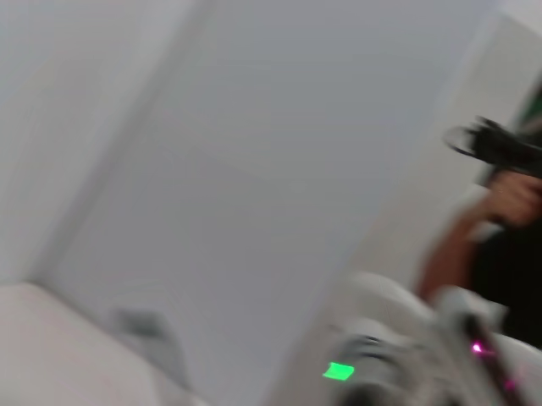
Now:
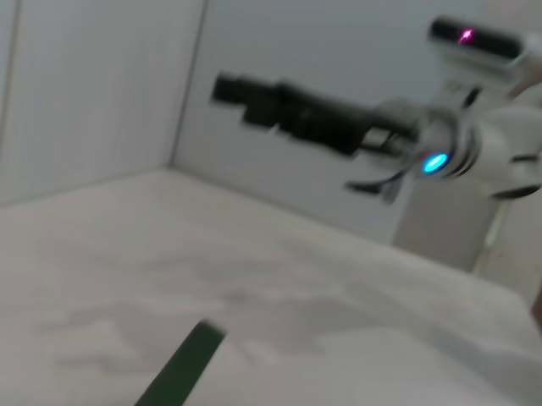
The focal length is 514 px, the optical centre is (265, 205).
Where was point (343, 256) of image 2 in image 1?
out of view
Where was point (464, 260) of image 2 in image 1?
out of view
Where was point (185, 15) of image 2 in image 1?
[106, 146]
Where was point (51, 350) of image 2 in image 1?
out of view
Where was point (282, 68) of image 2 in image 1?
[186, 221]
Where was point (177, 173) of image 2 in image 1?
[41, 292]
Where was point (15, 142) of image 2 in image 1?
out of view
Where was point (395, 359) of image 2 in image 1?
out of view
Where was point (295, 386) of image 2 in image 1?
out of view
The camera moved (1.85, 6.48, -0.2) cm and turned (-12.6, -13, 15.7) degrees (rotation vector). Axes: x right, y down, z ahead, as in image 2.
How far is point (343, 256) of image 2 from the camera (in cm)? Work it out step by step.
In image 1: out of view, so can't triangulate
Depth by eye ~ 69.1 cm
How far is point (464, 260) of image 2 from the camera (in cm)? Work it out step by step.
In image 1: out of view, so can't triangulate
Depth by eye ~ 158.9 cm
